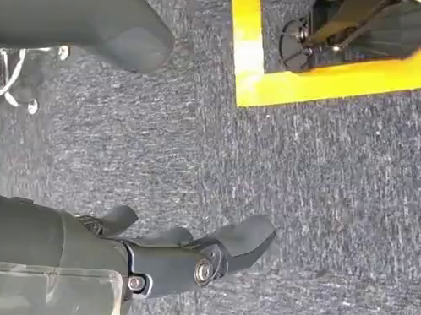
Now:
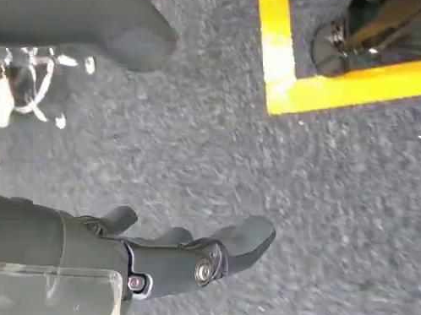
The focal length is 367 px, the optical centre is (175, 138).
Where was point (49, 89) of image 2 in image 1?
[21, 73]
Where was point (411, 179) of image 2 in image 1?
[366, 172]
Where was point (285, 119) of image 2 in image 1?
[253, 112]
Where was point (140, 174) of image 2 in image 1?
[111, 162]
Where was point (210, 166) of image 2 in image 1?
[179, 156]
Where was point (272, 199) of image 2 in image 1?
[238, 189]
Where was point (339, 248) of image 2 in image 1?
[298, 237]
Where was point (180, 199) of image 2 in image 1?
[150, 187]
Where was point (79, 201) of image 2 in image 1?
[50, 188]
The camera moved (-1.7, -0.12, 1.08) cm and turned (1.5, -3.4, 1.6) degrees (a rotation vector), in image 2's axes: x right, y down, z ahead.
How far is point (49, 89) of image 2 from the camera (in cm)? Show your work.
In image 1: (21, 73)
Lens distortion: small
With the camera's turn undone = (21, 73) rotated by (-1.5, 3.4, -1.6) degrees = (45, 88)
Disparity in x = 45 - 49 = -4 px, too small to triangulate
Estimated depth ~ 118.4 cm
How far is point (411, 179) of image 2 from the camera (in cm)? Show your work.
In image 1: (366, 172)
Lens distortion: small
With the camera's turn undone = (366, 172) rotated by (-1.5, 3.4, -1.6) degrees = (396, 177)
Disparity in x = 396 - 411 = -15 px
Pixels from centre = 396 - 175 = 221 px
Depth = (focal length * move right - pixels from centre * move ahead) / disparity = (367 * (-1.7) - 221 * 1.08) / (-15) = (-623.9 - 238.68) / (-15) = -862.58 / (-15) = 57.5 cm
